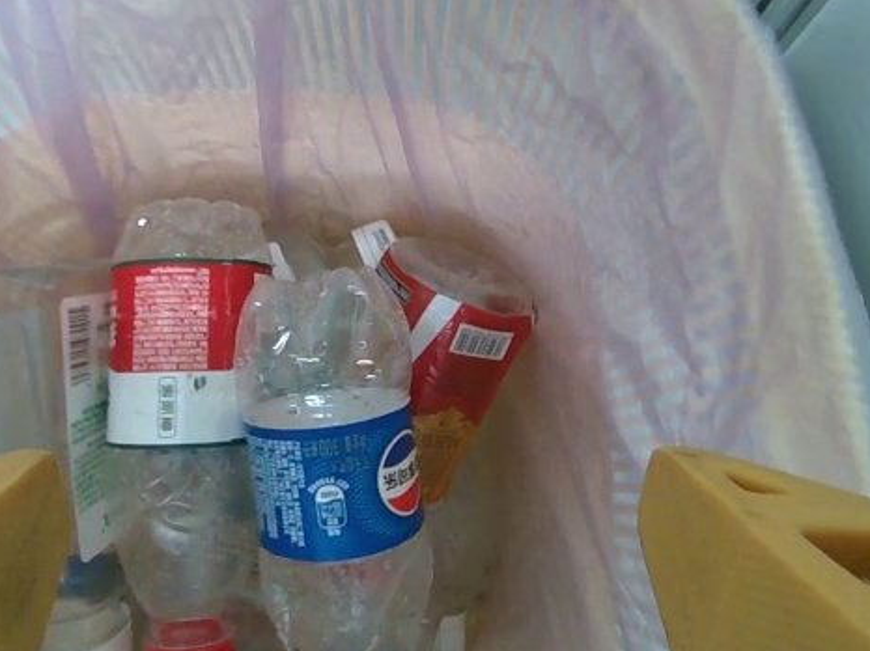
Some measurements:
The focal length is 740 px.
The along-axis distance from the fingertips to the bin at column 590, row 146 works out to 11.9cm.
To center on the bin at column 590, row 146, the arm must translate right.
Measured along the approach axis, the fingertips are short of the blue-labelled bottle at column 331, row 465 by 9.9cm.
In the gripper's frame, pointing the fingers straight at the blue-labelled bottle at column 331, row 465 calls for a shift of 0.6cm to the left and 9.5cm down.
